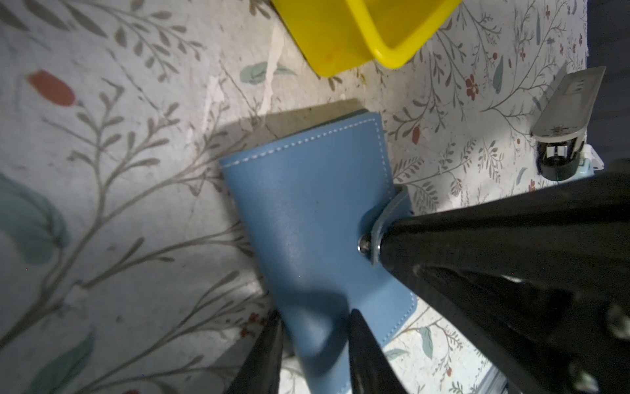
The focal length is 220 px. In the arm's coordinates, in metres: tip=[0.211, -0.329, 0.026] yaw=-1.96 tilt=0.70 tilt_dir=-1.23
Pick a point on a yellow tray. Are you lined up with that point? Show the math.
Yellow tray: at (344, 33)
Going straight down, the gripper lands at: (314, 322)
Gap right in the picture ~ -0.004 m
Gap up in the picture ~ 0.099 m
Picture right, in the arm's axes = (cos(yaw), sin(yaw)) = (cos(-1.96), sin(-1.96)) = (-0.379, -0.925)
Picture up, in the arm's axes = (-sin(yaw), cos(yaw)) = (0.925, -0.379)
Move = gap right * picture right + gap up * picture up = -0.004 * (-0.379, -0.925) + 0.099 * (0.925, -0.379) = (0.093, -0.034) m
Goal = tip + move = (0.211, -0.329) + (0.093, -0.034) = (0.304, -0.363) m
Length of the move = sqrt(0.093**2 + (-0.034)**2) = 0.099 m
Lined up (within 0.02 m)? 0.099 >= 0.02, so no
